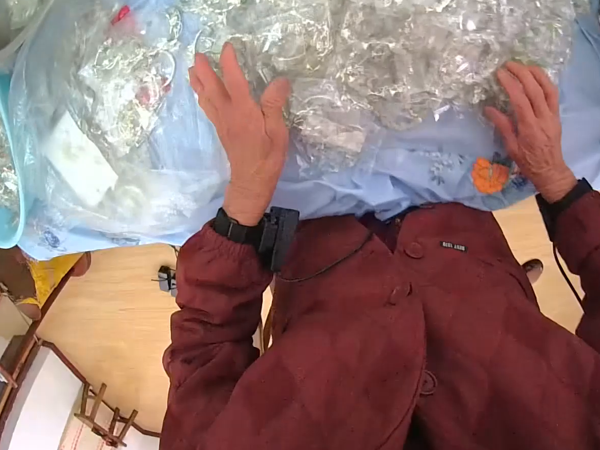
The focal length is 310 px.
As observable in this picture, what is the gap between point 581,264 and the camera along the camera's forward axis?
9.32 inches

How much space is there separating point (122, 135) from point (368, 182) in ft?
1.027

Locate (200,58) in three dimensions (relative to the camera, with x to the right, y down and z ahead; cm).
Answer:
(-11.1, -17.4, 28.5)

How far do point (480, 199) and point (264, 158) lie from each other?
0.957 ft

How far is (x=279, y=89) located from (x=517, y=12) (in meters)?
0.258

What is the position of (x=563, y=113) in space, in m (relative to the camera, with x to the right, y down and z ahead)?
(0.342, -0.156, 0.285)

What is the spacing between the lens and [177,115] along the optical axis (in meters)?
0.348

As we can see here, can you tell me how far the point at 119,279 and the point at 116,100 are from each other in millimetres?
1481

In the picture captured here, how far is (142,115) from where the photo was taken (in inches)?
12.91

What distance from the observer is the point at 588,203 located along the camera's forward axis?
228 millimetres

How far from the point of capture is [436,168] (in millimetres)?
353

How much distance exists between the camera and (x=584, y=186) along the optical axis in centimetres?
24.9

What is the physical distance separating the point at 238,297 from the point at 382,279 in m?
0.150

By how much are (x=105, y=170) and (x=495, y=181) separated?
0.509m

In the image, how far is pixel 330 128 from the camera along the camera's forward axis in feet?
1.061

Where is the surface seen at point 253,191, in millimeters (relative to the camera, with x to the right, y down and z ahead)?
(-47, -34, 311)

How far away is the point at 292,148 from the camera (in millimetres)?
365

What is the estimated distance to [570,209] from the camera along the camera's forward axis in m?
0.246
